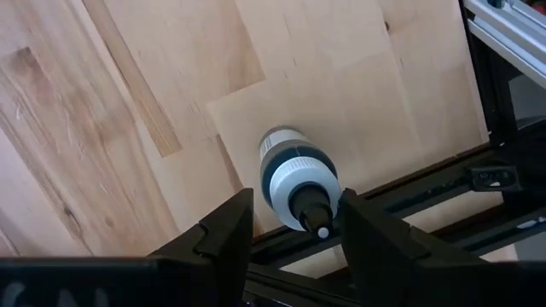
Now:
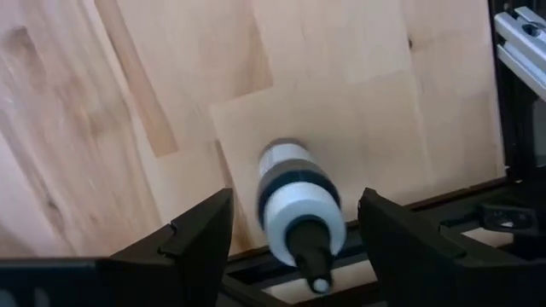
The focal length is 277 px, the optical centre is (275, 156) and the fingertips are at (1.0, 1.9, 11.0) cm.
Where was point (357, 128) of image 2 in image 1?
[345, 110]
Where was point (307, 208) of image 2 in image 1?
[305, 176]
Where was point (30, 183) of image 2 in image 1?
[45, 193]
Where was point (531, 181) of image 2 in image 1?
[512, 142]
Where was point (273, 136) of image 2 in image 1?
[269, 125]
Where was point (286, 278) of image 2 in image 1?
[303, 254]
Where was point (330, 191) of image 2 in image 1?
[325, 162]
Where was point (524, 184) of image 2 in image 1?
[506, 146]
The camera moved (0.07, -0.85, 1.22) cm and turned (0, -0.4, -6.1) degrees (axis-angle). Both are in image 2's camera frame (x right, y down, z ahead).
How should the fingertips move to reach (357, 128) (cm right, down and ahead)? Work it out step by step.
Same point in image 1: (345, 110)
Lens distortion: small
Without the rotation = (345, 110) rotated by (0, 0.4, 6.1) degrees = (352, 118)
Disparity in y = 118 - 128 = -10 px
Pixels from centre = 118 - 156 = -38 px
Depth = (focal length × move down - pixels from centre × move ahead) / disparity = (277 × (-0.85) - (-38) × 1.22) / (-10) = (-235.45 - (-46.36)) / (-10) = -189.09 / (-10) = 18.9 cm
Right of the camera = (x - centre x) × depth / focal length = (357 - 275) × 18.9 / 277 = 5.6 cm
Down from the camera = (y - centre y) × depth / focal length = (128 - 156) × 18.9 / 277 = -1.9 cm
From the fingertips = (right, down, depth) - fingertips = (5.6, -1.9, 18.9) - (1.0, 1.9, 11.0) = (4.6, -3.8, 7.9) cm
If I closed now, would that point be between the fingertips? no
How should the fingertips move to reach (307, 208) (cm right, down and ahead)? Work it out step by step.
Same point in image 1: (305, 176)
Lens distortion: small
Without the rotation = (305, 176) rotated by (0, 0.4, 6.1) degrees = (305, 179)
Disparity in y = 179 - 208 = -29 px
Pixels from centre = 179 - 156 = 23 px
Depth = (focal length × move down - pixels from centre × move ahead) / disparity = (277 × (-0.85) - 23 × 1.22) / (-29) = (-235.45 - 28.06) / (-29) = -263.51 / (-29) = 9.1 cm
Right of the camera = (x - centre x) × depth / focal length = (307 - 275) × 9.1 / 277 = 1.1 cm
Down from the camera = (y - centre y) × depth / focal length = (208 - 156) × 9.1 / 277 = 1.7 cm
From the fingertips = (right, down, depth) - fingertips = (1.1, 1.7, 9.1) - (1.0, 1.9, 11.0) = (0.1, -0.2, -1.9) cm
If I closed now, would that point be between the fingertips? yes
